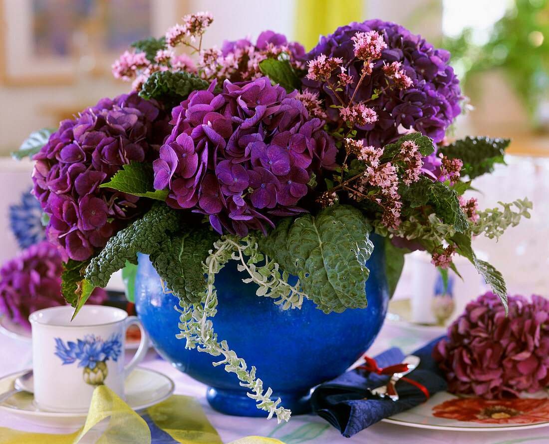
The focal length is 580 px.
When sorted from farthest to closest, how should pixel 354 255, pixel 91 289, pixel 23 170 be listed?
1. pixel 23 170
2. pixel 91 289
3. pixel 354 255

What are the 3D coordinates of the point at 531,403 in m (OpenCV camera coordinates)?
(0.29, 0.21, 0.66)

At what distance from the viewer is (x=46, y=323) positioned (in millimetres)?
636

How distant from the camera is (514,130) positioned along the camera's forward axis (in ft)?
10.9

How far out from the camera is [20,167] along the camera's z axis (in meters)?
1.17

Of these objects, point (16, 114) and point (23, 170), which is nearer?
point (23, 170)

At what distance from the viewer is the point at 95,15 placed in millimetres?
3582

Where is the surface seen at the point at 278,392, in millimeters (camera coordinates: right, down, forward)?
(5, 183, 619)

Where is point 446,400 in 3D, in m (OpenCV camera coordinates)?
(0.20, 0.21, 0.68)

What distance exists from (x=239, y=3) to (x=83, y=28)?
101cm

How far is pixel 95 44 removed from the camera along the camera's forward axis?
3645 mm

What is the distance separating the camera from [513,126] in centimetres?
330

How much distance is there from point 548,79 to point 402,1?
90cm

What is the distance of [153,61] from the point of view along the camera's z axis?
71cm

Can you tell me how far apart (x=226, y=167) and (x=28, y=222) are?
0.83 metres

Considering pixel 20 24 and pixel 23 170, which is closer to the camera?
pixel 23 170

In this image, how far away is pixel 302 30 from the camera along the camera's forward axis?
3.06m

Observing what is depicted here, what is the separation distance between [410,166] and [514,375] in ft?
1.08

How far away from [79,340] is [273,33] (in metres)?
0.40

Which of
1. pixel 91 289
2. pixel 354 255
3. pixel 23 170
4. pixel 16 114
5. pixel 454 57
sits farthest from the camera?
pixel 16 114

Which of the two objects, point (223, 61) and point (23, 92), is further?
point (23, 92)

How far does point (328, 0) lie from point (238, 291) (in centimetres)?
268

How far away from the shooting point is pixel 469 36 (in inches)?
120
